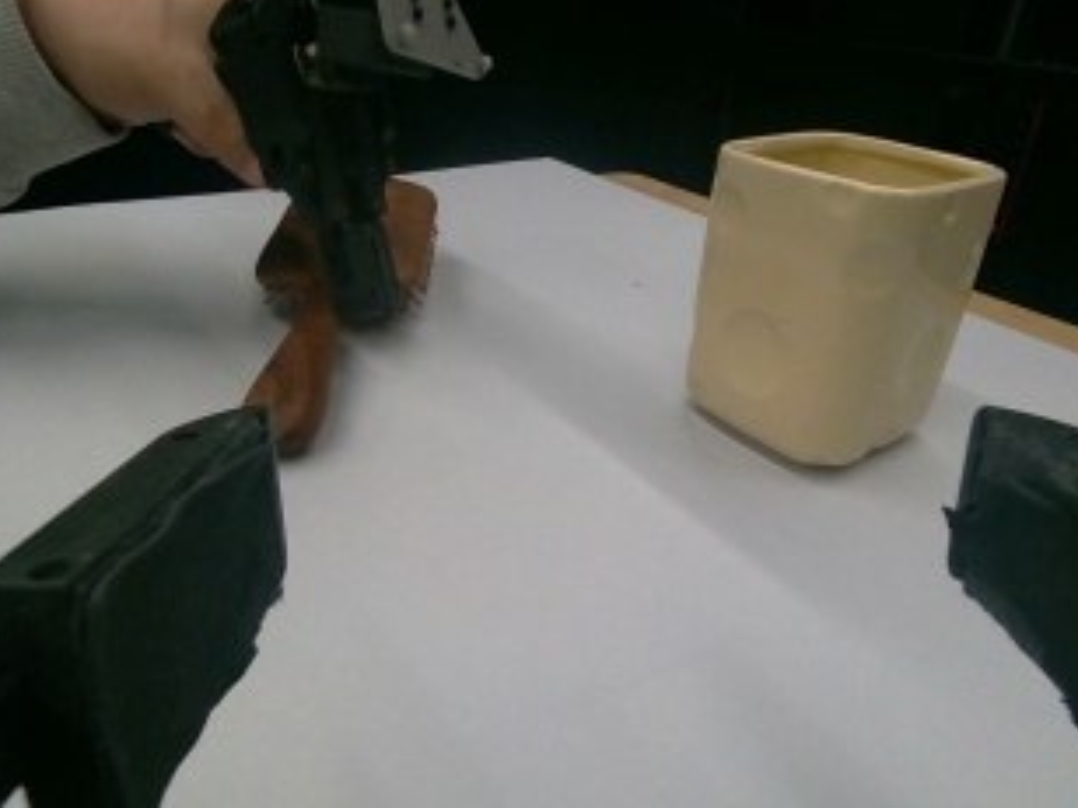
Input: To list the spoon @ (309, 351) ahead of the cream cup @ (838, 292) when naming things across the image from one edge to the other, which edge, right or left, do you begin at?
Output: left
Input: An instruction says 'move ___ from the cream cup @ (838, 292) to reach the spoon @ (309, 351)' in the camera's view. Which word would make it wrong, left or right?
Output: right
